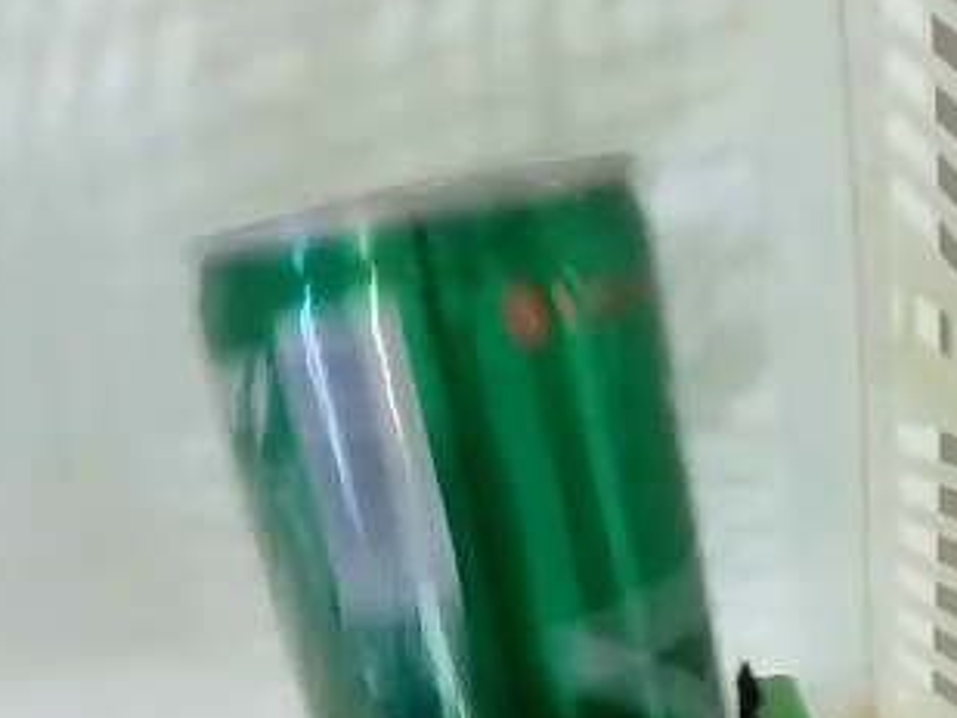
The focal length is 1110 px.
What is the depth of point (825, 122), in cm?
20.3
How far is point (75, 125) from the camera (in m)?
0.177
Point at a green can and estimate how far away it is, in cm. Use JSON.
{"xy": [435, 354], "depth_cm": 10.1}
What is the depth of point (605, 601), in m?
0.112
